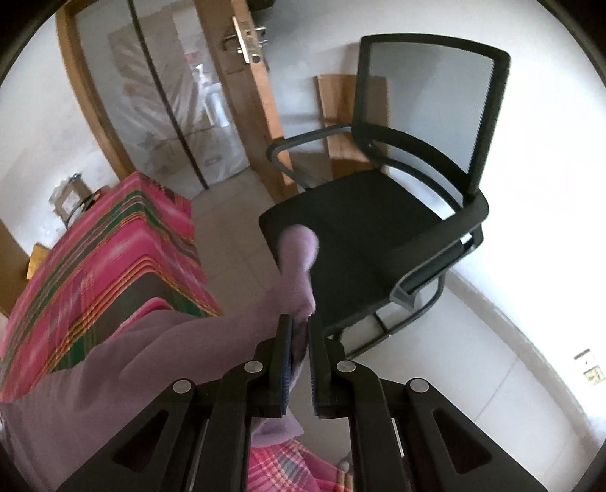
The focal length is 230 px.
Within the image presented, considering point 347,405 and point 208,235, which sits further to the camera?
point 208,235

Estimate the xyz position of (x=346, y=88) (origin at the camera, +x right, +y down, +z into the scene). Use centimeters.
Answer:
(15.4, -60.3, 64.9)

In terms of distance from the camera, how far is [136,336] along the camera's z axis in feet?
0.446

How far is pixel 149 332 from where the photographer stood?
138mm

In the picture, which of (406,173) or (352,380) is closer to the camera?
(352,380)

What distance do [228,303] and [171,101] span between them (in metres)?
1.368

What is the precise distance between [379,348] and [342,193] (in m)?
0.551

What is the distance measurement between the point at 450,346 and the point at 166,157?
194.9 cm

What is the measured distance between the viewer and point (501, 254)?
1.745 feet

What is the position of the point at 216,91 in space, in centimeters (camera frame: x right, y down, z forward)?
(-60.1, -118.0, 123.1)

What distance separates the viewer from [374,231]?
0.554 m

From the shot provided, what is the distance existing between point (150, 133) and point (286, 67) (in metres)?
1.006

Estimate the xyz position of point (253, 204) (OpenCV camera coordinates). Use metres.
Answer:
(-0.314, -0.355, 1.444)

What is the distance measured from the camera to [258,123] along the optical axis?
0.766 metres

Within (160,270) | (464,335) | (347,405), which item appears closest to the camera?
(347,405)

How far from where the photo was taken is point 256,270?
1.119 m

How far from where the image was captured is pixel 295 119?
1.054 m

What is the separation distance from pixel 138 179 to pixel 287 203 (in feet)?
1.402

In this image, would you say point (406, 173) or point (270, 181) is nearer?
point (406, 173)

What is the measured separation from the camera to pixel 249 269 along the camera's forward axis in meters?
1.132

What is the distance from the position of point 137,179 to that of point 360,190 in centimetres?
59.7

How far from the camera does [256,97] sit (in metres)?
0.605

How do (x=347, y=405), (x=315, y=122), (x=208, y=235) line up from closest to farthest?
(x=347, y=405) → (x=315, y=122) → (x=208, y=235)
